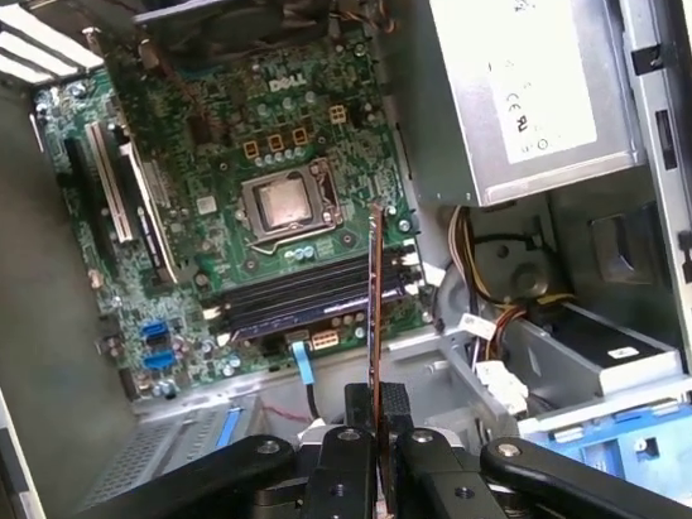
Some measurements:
> what is distance between the motherboard at 220,168 and pixel 296,385
0.181 m
> Judging from the image, how far is pixel 648,361 from pixel 130,81?
0.334 m
> i need the depth for the motherboard at 220,168
0.362 m
> What is the depth value of pixel 296,385?
0.403 m
